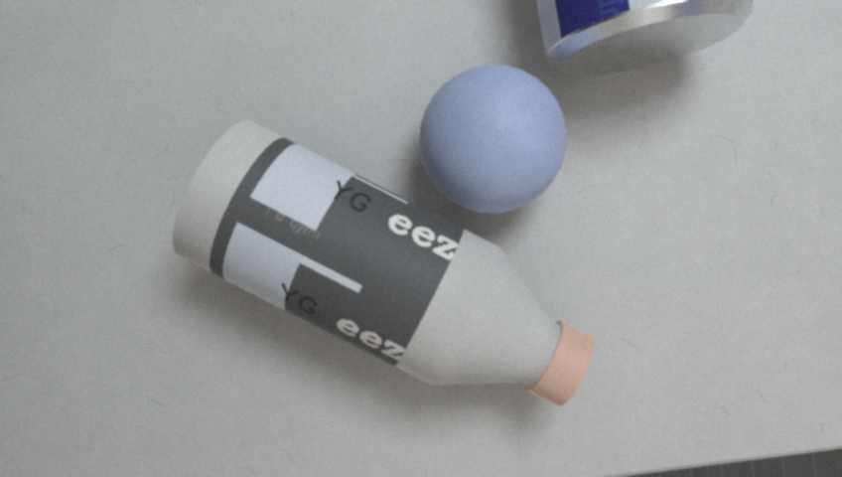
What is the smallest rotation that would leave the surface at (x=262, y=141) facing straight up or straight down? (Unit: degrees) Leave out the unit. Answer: 55
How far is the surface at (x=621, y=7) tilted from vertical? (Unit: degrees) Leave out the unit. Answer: 59
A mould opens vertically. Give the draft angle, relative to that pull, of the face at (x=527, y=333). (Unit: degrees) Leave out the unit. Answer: 57
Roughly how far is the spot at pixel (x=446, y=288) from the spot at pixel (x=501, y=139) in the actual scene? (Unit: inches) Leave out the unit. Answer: 2.2
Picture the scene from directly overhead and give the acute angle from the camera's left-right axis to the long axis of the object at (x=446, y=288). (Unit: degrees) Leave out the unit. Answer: 27
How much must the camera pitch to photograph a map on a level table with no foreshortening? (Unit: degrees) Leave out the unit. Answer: 1
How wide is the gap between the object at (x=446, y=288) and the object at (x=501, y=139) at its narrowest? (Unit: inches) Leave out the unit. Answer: 0.3
